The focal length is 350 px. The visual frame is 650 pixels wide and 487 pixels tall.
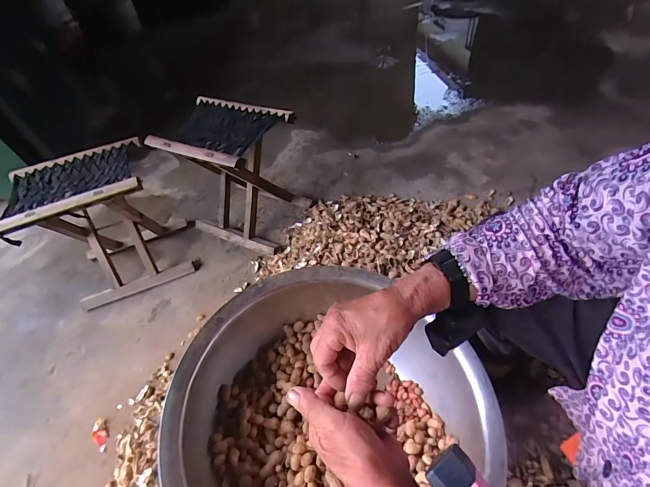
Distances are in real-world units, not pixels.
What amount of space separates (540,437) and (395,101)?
1286 millimetres

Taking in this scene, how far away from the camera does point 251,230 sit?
99.9 centimetres

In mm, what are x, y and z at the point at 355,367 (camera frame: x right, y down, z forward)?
(28, 114, 319)

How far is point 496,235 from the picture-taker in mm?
344

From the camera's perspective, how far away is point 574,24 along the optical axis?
1095 millimetres

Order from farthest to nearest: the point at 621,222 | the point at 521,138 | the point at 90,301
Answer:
the point at 521,138 → the point at 90,301 → the point at 621,222

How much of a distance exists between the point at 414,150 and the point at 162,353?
0.909 meters

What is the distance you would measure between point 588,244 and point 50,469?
3.235 feet

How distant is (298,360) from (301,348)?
0.079ft

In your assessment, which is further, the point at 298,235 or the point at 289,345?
the point at 298,235

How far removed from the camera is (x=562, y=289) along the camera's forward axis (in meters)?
0.350

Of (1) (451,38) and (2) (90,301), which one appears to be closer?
(2) (90,301)

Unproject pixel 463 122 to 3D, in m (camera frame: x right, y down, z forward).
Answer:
(0.432, -0.378, 1.093)

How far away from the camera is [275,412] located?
562 millimetres

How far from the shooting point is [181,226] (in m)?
1.094

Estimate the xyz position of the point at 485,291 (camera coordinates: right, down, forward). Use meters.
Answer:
(0.152, 0.046, 0.331)

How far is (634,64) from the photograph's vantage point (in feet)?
3.586

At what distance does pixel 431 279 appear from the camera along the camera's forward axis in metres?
0.330

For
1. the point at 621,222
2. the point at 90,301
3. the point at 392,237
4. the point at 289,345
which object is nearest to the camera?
the point at 621,222

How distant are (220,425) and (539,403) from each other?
1.863 feet

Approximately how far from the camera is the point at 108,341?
0.857m

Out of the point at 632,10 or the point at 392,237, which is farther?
the point at 632,10

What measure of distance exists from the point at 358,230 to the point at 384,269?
130 millimetres
